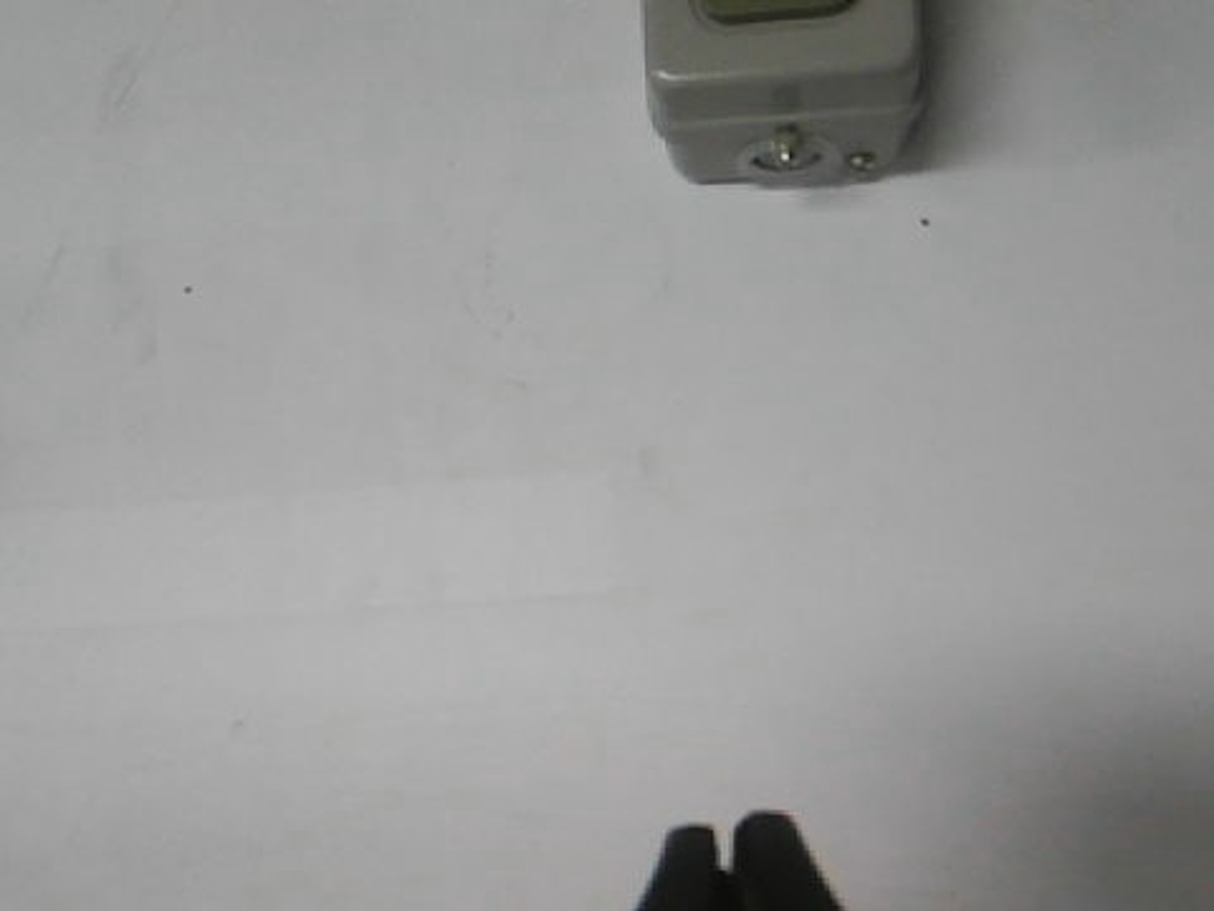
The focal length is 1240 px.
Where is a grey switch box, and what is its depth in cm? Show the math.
Position in the image: (770, 89)
Endpoints: (648, 92), (919, 92)
Size in the image = 919 - 648 = 271 px
Actual size ≈ 5.7 cm
Distance from the camera = focal length * actual size / size in the image = 1240 * 5.7 / 271 = 26.1 cm
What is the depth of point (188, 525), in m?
0.31
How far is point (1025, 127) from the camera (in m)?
0.31
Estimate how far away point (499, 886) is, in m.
0.29
